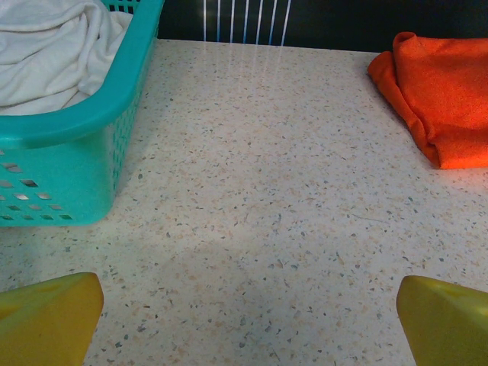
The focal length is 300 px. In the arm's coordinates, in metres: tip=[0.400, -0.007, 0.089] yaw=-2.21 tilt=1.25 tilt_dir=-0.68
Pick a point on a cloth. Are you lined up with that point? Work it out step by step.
Cloth: pixel (431, 79)
Spot straight below the gripper: (231, 357)
Gap right in the image ≈ 0.184 m
Gap up in the image ≈ 0.238 m
Image right, in the arm's axes = (cos(yaw), sin(yaw)) = (cos(-2.21), sin(-2.21)) = (-0.597, -0.803)
Image up, in the arm's axes = (-sin(yaw), cos(yaw)) = (0.803, -0.597)
Move = gap right × image right + gap up × image up = 0.184 × (-0.597, -0.803) + 0.238 × (0.803, -0.597) = (0.081, -0.290) m
Target = tip + move = (0.400, -0.007) + (0.081, -0.290) = (0.481, -0.297) m
Length of the move = √(0.081² + (-0.290)²) = 0.301 m
Lined up (within 0.02 m)? 0.301 ≥ 0.02, so no
